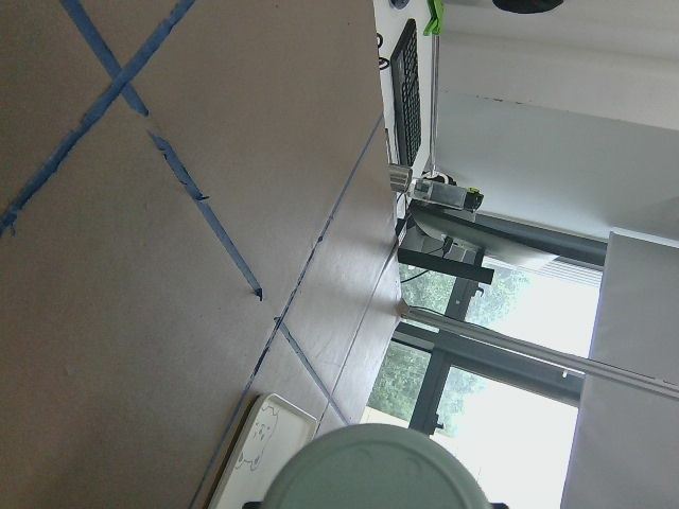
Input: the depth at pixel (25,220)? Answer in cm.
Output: Depth: 27.5 cm.
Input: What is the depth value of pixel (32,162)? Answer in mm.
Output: 270 mm from the camera.
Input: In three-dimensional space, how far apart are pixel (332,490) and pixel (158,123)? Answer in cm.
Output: Looks like 28.6 cm.
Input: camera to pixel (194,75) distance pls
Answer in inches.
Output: Estimated at 14.7 in.
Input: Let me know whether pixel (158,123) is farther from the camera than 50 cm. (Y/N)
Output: N
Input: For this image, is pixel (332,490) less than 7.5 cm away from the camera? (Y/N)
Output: N
